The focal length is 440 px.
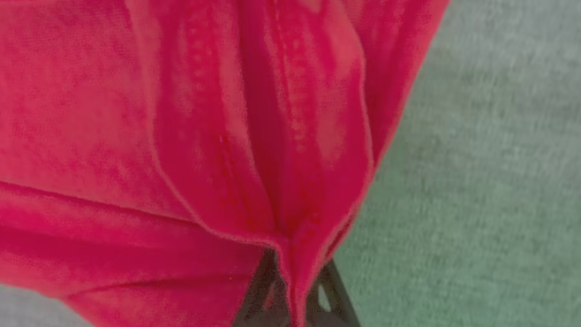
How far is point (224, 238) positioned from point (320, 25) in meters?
0.05

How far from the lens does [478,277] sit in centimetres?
10.1

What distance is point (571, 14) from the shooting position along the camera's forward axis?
0.09 m

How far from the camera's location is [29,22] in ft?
0.32

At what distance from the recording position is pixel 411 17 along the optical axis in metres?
0.09

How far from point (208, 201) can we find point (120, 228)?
1.08 inches

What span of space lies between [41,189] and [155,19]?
0.05 m

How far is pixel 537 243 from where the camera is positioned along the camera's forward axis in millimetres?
98

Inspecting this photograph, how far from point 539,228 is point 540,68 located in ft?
0.12

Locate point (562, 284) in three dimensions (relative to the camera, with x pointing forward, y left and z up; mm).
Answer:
(99, -63, -28)

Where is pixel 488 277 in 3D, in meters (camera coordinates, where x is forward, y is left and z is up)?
(0.101, -0.046, -0.027)

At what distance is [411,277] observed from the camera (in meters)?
0.10

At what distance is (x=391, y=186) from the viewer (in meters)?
0.10

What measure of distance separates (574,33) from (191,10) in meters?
0.08

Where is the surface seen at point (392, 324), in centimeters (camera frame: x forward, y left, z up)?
(10.5, -2.5, -3.9)

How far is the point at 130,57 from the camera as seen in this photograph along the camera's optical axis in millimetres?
96

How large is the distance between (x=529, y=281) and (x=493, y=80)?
47mm

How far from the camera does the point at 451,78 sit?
9.4 cm
